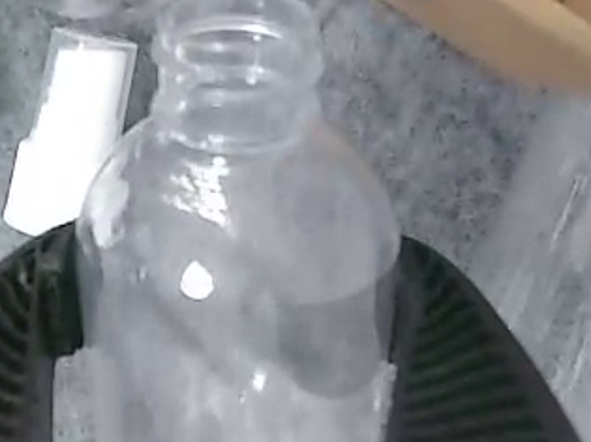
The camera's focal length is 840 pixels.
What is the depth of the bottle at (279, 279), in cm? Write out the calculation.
Physical size ≈ 4.4 cm
Edge pixels: (81, 279), (391, 279)
Size in pixels = 391 - 81 = 310 px
Depth = focal length * physical size / size in pixels = 840 * 4.4 / 310 = 11.9 cm
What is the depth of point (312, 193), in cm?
11.5
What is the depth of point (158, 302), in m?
0.115
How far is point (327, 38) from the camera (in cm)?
19.4
